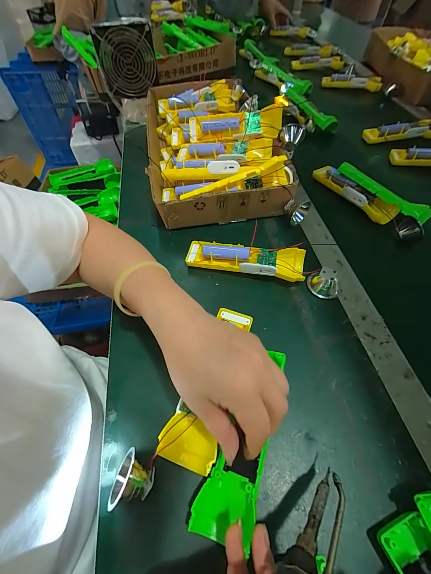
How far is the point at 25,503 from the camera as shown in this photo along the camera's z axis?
15.8cm

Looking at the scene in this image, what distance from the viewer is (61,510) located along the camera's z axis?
18.2 centimetres

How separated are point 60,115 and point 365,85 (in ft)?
5.458

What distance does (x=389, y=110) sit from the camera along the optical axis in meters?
0.729

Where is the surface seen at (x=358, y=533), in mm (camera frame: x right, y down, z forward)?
(119, 205, 211)

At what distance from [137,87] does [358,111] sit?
65.0 centimetres

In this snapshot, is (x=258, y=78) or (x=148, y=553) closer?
(x=148, y=553)

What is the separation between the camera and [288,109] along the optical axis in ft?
2.018

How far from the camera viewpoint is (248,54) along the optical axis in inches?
33.71

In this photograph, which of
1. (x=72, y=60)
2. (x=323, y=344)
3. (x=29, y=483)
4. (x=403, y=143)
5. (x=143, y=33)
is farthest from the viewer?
(x=72, y=60)

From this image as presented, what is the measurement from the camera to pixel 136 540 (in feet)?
0.714

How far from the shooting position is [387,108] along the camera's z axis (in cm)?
72.8

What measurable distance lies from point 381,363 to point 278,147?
1.174 feet

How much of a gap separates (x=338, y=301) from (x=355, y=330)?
0.140 ft

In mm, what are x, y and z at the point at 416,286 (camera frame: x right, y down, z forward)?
(365, 0, 461)

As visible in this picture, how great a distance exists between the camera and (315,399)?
26.9cm

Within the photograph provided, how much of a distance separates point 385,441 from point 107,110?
1.125m

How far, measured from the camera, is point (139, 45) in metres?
0.529

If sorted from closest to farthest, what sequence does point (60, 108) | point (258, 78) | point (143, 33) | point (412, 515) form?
point (412, 515) → point (143, 33) → point (258, 78) → point (60, 108)

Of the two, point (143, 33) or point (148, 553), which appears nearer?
point (148, 553)

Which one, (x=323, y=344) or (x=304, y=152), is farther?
(x=304, y=152)

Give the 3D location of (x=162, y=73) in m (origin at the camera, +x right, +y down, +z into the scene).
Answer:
(-0.143, -0.578, 0.687)
